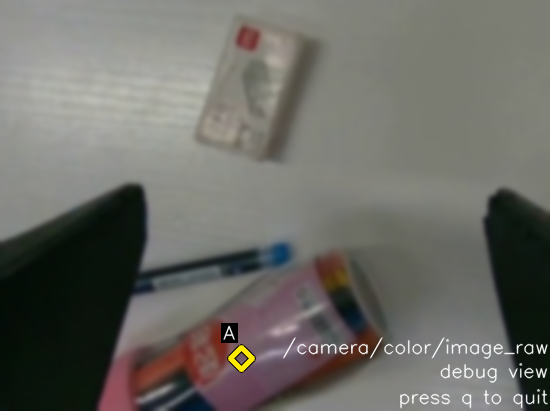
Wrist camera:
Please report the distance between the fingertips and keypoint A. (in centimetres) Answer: The Euclidean distance from the gripper fingertips to keypoint A is 9.1 cm.
